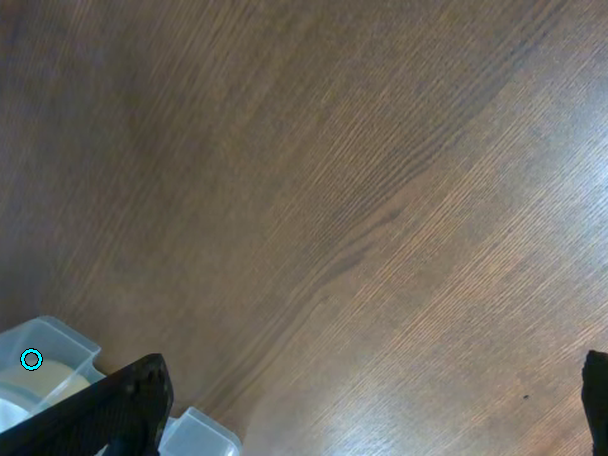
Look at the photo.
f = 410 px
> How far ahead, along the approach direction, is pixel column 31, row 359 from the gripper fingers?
0.221m
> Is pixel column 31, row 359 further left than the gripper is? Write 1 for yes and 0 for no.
1
